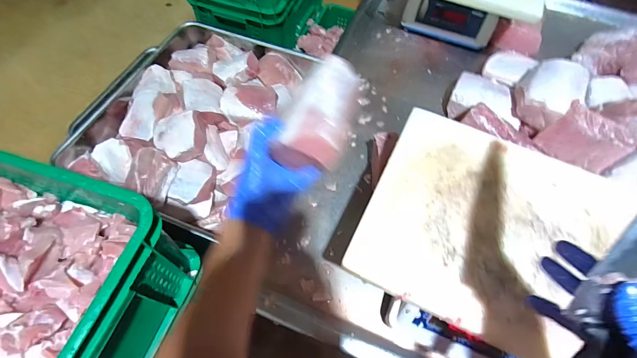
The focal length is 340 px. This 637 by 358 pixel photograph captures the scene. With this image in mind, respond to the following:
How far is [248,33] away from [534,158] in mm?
989

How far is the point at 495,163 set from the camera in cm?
52.7

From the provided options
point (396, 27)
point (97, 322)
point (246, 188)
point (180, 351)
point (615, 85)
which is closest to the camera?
point (180, 351)

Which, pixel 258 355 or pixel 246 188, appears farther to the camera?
pixel 258 355

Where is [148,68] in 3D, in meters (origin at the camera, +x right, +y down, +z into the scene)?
(-0.539, -0.352, 1.062)

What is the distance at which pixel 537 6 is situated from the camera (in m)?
0.738

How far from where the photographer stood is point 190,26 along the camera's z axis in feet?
3.762

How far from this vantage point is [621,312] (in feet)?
0.824

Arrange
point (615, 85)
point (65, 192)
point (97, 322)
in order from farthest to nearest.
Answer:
point (615, 85), point (65, 192), point (97, 322)

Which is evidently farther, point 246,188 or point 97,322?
point 97,322

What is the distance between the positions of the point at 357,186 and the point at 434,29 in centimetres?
53.9

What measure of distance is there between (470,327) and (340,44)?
0.746 meters

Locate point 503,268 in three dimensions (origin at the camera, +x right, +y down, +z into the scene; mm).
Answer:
(246, 119, 445)

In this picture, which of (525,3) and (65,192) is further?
(525,3)

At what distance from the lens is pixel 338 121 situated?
0.364m

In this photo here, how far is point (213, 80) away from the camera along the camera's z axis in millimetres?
1088

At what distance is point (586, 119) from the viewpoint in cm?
64.7

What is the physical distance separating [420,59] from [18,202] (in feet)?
3.025

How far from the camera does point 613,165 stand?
23.11 inches

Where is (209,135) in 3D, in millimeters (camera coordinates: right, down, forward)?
(-309, -124, 947)

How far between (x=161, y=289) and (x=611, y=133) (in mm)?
865

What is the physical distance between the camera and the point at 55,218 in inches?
21.08

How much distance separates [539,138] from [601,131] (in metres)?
0.099
